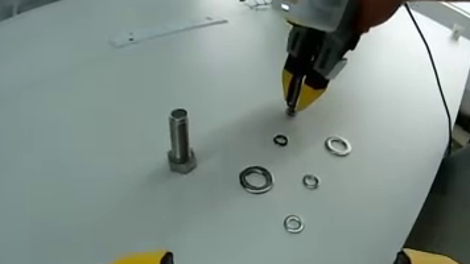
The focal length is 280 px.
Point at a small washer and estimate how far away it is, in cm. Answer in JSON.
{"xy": [251, 170], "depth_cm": 29.6}
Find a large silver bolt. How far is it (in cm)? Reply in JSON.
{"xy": [180, 157], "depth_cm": 26.7}
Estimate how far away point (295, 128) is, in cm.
36.8
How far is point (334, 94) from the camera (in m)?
0.46
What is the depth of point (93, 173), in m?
0.25
